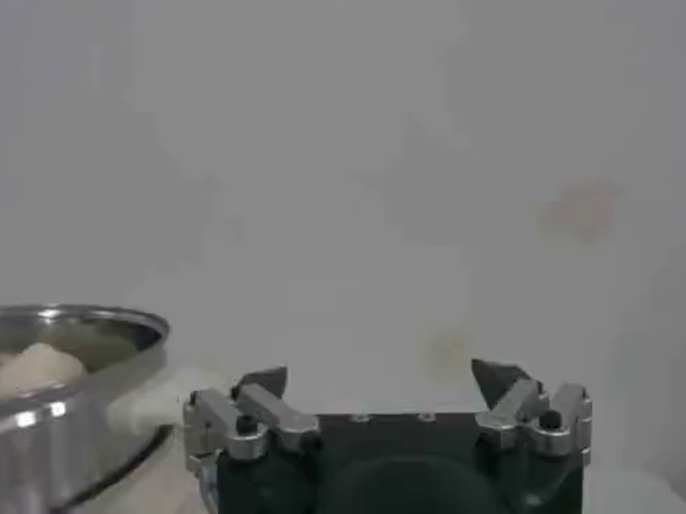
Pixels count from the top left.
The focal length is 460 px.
* **dist the steamer at pixel (x=37, y=404) to point (x=81, y=67):** 54 cm
* **dist point (x=168, y=471) to point (x=569, y=379):** 48 cm
* **dist point (x=633, y=178) to point (x=428, y=104):** 26 cm
* **dist point (x=555, y=254) to point (x=503, y=192):** 10 cm
